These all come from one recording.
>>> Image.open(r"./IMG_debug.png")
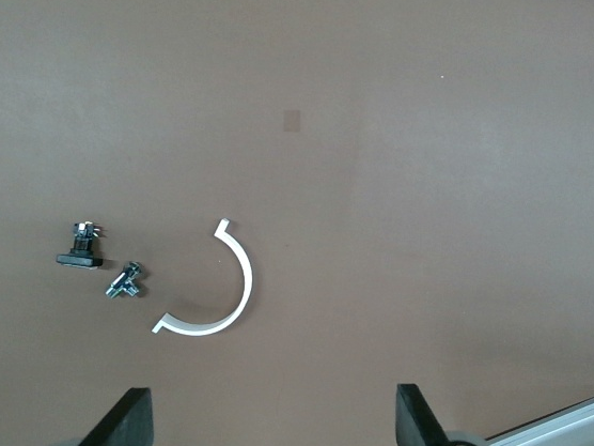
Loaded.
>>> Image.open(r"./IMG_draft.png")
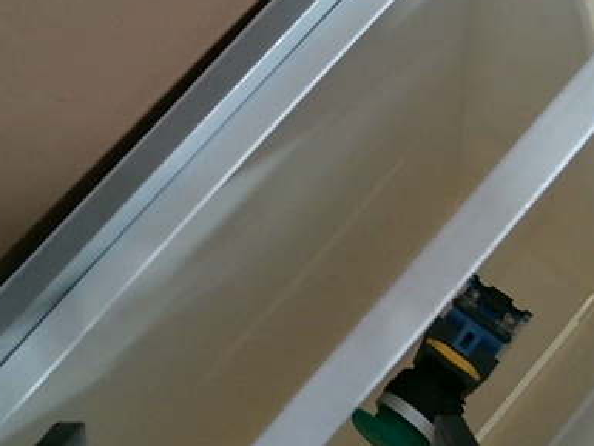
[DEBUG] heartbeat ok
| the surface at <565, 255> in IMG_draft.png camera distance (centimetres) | 39.4 |
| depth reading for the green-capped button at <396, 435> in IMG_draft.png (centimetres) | 23.0 |
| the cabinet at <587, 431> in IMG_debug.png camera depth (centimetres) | 58.8 |
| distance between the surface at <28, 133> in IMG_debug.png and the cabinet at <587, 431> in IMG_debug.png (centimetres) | 91.7 |
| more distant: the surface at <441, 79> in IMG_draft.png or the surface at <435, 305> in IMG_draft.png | surface at <441, 79> in IMG_draft.png |
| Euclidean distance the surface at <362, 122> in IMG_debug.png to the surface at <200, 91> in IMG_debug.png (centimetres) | 22.9 |
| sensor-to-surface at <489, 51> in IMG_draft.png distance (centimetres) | 24.2 |
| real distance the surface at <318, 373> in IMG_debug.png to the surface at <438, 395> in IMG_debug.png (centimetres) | 18.7 |
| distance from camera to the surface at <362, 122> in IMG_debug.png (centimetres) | 58.1 |
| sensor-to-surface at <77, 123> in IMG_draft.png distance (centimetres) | 15.1 |
